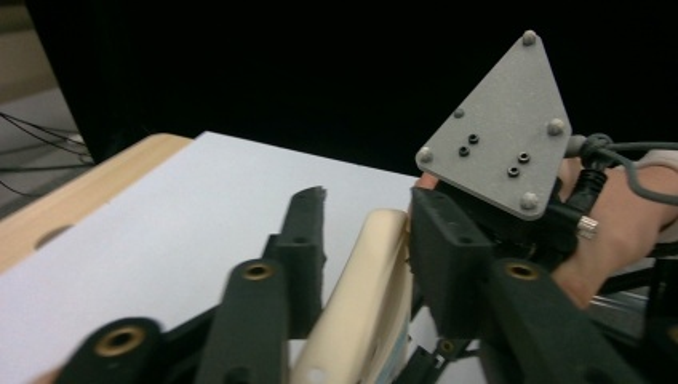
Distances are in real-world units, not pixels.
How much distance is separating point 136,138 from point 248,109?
0.51m

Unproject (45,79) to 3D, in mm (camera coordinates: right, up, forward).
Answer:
(-1238, 481, 1456)

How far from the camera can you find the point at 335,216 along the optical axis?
0.41 metres

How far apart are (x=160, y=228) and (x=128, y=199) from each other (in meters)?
0.07

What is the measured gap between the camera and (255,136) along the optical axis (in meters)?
1.22

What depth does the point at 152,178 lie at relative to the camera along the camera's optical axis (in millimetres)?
437

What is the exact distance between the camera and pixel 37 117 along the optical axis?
6.149ft

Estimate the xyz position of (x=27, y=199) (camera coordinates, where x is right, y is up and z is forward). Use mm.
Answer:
(-1234, -25, 1369)

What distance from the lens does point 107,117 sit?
1239 mm

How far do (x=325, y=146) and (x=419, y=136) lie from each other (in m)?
0.31

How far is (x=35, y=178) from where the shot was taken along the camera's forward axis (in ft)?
4.88

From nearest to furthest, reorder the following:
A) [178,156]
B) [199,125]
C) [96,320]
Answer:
[96,320] < [178,156] < [199,125]

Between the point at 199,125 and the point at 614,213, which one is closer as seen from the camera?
the point at 614,213

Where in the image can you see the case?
(363, 295)

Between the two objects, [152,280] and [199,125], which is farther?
[199,125]

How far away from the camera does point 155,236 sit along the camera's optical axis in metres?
0.36

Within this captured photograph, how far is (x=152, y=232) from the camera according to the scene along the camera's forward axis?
36.2 cm

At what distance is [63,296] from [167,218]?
11.6cm
